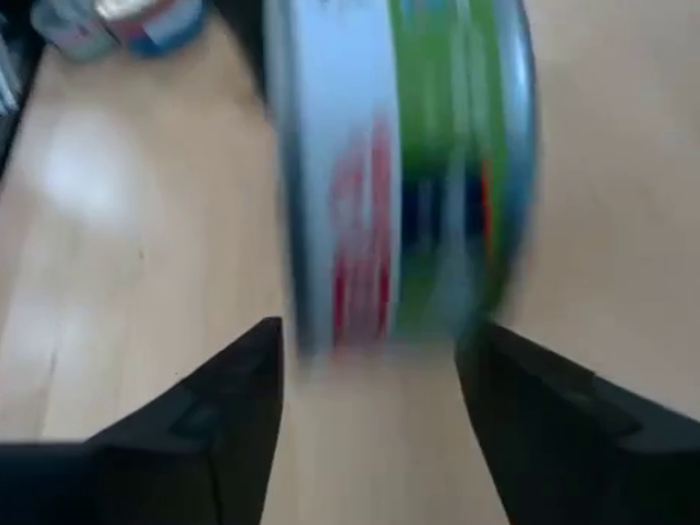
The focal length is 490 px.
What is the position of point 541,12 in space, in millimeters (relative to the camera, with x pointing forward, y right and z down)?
(280, 107, -140)

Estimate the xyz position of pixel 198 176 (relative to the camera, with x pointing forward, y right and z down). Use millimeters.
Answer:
(303, -96, -54)

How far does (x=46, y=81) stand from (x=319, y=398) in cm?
39.5

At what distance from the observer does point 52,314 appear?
0.287 m

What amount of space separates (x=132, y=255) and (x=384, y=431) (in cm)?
18.5

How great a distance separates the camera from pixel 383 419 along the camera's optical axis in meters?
0.205

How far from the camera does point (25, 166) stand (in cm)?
36.9

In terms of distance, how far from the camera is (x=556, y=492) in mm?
69

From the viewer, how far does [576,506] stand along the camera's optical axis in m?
0.065

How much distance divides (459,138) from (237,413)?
0.168 feet

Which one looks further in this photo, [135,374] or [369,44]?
[135,374]

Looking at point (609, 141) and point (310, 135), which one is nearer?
point (310, 135)

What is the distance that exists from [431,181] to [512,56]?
0.90 inches

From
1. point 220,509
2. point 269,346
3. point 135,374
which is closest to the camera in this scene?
point 220,509

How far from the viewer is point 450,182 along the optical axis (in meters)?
0.076

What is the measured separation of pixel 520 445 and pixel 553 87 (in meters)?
0.225

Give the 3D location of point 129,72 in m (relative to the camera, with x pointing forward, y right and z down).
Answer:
(0.383, -0.177, -0.154)

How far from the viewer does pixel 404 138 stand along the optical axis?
0.244 feet

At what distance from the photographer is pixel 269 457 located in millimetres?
84

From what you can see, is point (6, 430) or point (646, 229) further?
point (6, 430)

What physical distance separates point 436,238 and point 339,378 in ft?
0.496

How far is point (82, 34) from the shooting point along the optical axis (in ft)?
1.283

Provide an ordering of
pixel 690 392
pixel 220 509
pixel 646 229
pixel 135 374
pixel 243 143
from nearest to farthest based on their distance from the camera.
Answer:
pixel 220 509
pixel 690 392
pixel 646 229
pixel 135 374
pixel 243 143
